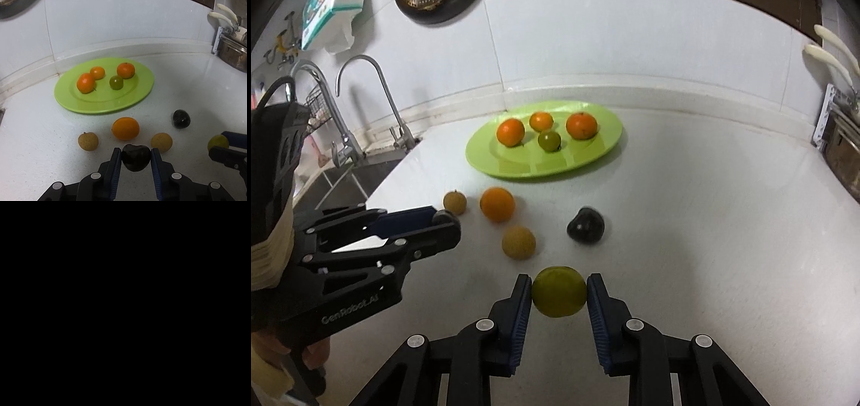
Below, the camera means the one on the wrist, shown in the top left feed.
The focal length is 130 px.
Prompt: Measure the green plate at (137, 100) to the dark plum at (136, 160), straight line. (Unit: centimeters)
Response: Estimated: 12.3cm.

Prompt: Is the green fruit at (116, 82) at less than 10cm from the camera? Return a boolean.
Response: False

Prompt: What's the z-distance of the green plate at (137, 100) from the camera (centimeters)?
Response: I'd say 21.5cm.

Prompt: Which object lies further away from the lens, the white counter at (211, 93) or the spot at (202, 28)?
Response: The spot at (202, 28).

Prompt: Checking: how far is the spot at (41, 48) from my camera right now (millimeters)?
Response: 294mm or so.

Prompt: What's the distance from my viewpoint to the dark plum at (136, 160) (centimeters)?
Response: Looks like 10.4cm.

